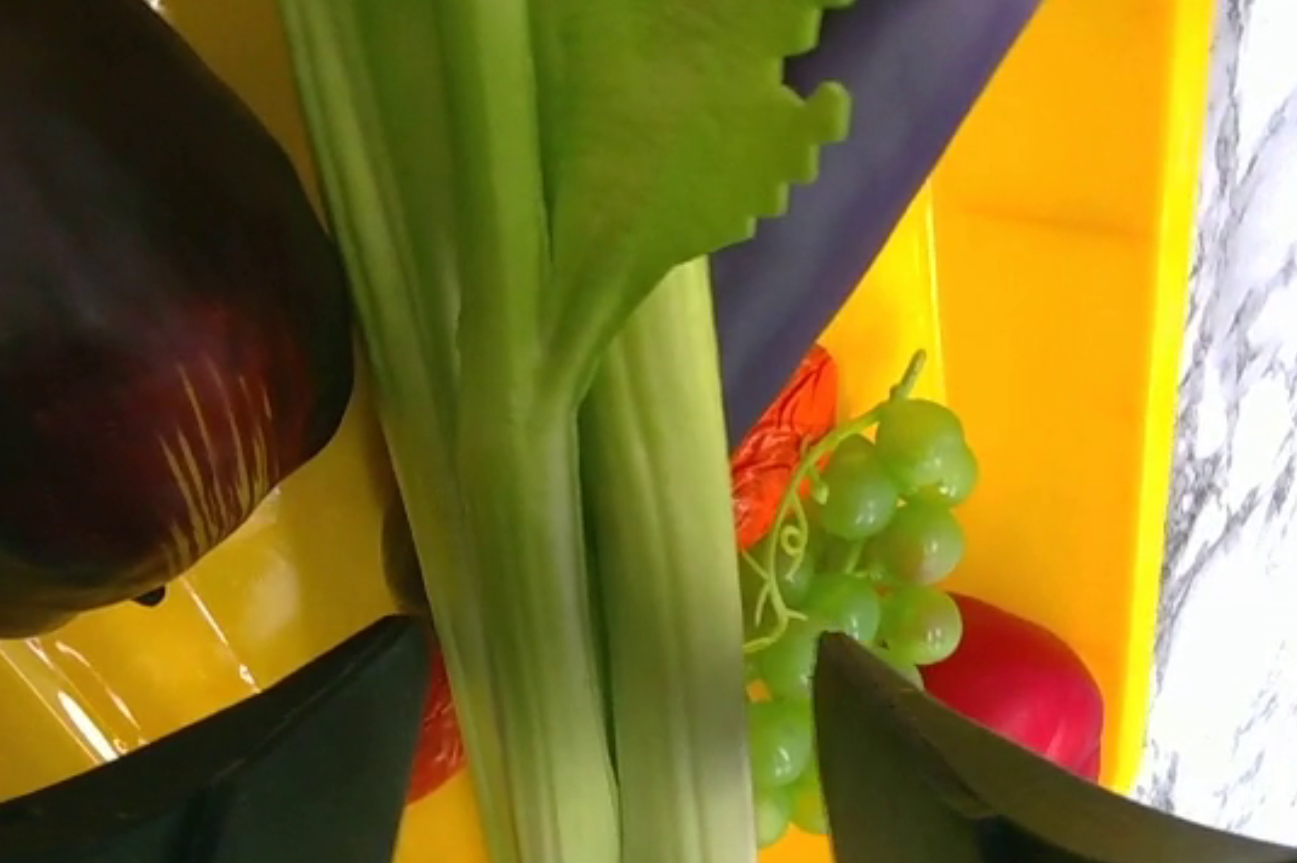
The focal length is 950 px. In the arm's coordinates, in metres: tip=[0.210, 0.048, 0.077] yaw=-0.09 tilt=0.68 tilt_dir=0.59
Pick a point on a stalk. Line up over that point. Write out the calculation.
Stalk: at (653, 427)
Going straight down, the gripper lands at: (610, 654)
Gap right in the image: about 0.000 m
Gap up in the image: about 0.040 m
Image right, in the arm's axes = (cos(yaw), sin(yaw)) = (cos(-0.09), sin(-0.09)) = (0.996, -0.090)
Image up, in the arm's axes = (-sin(yaw), cos(yaw)) = (0.090, 0.996)
Move = gap right * image right + gap up * image up = 0.000 * (0.996, -0.090) + 0.040 * (0.090, 0.996) = (0.004, 0.040) m
New position = tip + move = (0.210, 0.048) + (0.004, 0.040) = (0.214, 0.088) m
Length of the move = sqrt(0.004^2 + 0.040^2) = 0.040 m
Lined up before moving (within 0.02 m)? 0.040 >= 0.02, so no
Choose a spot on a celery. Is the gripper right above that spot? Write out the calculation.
Celery: at (551, 122)
Going straight down, the gripper lands at: (610, 654)
Gap right in the image: about -0.007 m
Gap up in the image: about 0.077 m
Image right, in the arm's axes = (cos(yaw), sin(yaw)) = (cos(-0.09), sin(-0.09)) = (0.996, -0.090)
Image up, in the arm's axes = (-sin(yaw), cos(yaw)) = (0.090, 0.996)
Move = gap right * image right + gap up * image up = -0.007 * (0.996, -0.090) + 0.077 * (0.090, 0.996) = (0.000, 0.077) m
New position = tip + move = (0.210, 0.048) + (0.000, 0.077) = (0.210, 0.125) m
Length of the move = sqrt(0.000^2 + 0.077^2) = 0.077 m
Lined up (within 0.02 m)? 0.077 >= 0.02, so no
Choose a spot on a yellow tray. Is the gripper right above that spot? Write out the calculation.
Yellow tray: at (1029, 270)
Going straight down, the gripper lands at: (610, 654)
Gap right in the image: about 0.120 m
Gap up in the image: about 0.042 m
Image right, in the arm's axes = (cos(yaw), sin(yaw)) = (cos(-0.09), sin(-0.09)) = (0.996, -0.090)
Image up, in the arm's axes = (-sin(yaw), cos(yaw)) = (0.090, 0.996)
Move = gap right * image right + gap up * image up = 0.120 * (0.996, -0.090) + 0.042 * (0.090, 0.996) = (0.123, 0.031) m
New position = tip + move = (0.210, 0.048) + (0.123, 0.031) = (0.333, 0.079) m
Length of the move = sqrt(0.123^2 + 0.031^2) = 0.127 m
Lined up (within 0.02 m)? 0.127 >= 0.02, so no
